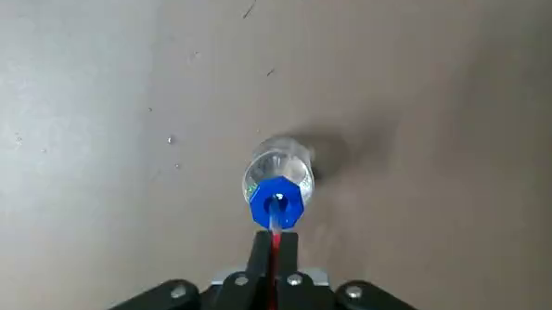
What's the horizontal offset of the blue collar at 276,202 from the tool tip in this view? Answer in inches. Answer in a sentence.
To be in line with the blue collar at 276,202, the fingertips should slide 0.2 inches left.

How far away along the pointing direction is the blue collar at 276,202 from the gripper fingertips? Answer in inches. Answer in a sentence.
Along the tool axis, the blue collar at 276,202 sits beyond the tool tip by 3.3 inches.

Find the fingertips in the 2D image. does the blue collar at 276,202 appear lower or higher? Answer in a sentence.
The blue collar at 276,202 is higher in the 2D image.

